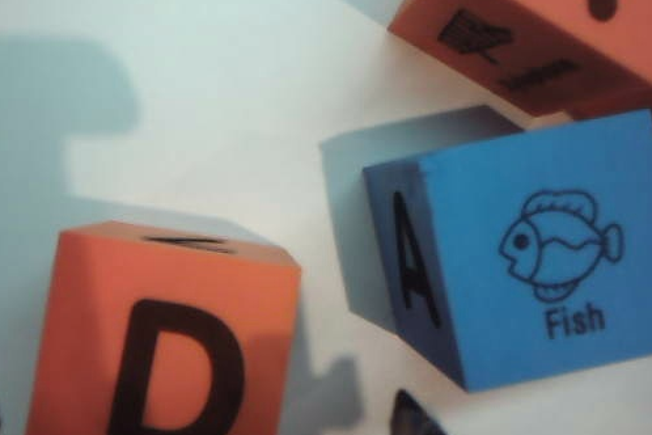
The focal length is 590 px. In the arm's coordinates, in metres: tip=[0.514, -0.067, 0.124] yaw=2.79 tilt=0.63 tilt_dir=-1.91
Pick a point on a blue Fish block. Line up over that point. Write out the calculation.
Blue Fish block: pixel (513, 252)
Spot straight below the gripper: (199, 390)
Error right in the image ≈ 0.063 m
Error up in the image ≈ 0.026 m
Image right, in the arm's axes = (cos(yaw), sin(yaw)) = (cos(2.79), sin(2.79)) = (-0.939, 0.344)
Image up, in the arm's axes = (-sin(yaw), cos(yaw)) = (-0.344, -0.939)
Move = error right × image right + error up × image up = 0.063 × (-0.939, 0.344) + 0.026 × (-0.344, -0.939) = (-0.068, -0.003) m
New position = tip + move = (0.514, -0.067) + (-0.068, -0.003) = (0.446, -0.070) m
Length of the move = √((-0.068)² + (-0.003)²) = 0.068 m
Lined up before moving (within 0.02 m)? 0.068 ≥ 0.02, so no
